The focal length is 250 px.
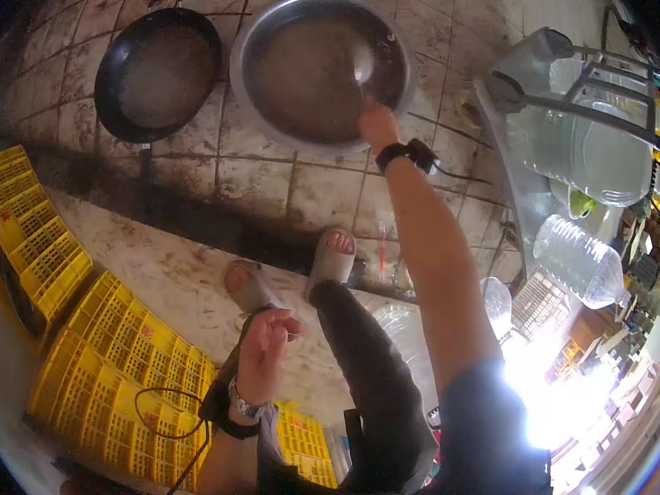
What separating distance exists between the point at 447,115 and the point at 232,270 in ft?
2.677

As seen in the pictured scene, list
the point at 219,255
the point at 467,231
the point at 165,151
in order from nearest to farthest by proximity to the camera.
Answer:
the point at 165,151 < the point at 219,255 < the point at 467,231

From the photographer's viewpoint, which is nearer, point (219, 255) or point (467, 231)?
point (219, 255)

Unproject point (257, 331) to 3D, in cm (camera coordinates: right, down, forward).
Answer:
(-9.4, 10.8, 30.7)

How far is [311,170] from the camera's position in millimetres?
659

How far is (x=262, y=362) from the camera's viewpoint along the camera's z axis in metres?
0.277

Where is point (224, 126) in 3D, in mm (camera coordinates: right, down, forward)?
(-266, -306, 546)

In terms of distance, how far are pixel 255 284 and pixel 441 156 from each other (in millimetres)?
706

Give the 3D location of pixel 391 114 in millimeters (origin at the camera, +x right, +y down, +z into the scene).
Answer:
(112, -239, 403)

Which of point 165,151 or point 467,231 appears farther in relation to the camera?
point 467,231

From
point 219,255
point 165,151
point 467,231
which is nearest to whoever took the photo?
point 165,151

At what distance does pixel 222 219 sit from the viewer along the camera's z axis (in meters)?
0.647

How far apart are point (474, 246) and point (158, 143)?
1.179m

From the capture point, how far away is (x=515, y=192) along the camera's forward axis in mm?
616

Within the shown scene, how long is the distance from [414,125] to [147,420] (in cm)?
115.9

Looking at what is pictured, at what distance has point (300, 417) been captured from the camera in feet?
3.857

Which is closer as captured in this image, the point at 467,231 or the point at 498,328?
the point at 498,328

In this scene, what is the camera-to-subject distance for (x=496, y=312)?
0.555m

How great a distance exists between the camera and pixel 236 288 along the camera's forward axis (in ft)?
2.281

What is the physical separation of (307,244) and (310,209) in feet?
0.343

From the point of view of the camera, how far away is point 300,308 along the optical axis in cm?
84.5

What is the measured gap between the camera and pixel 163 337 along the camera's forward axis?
0.679 m

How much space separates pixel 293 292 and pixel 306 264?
10.9 cm
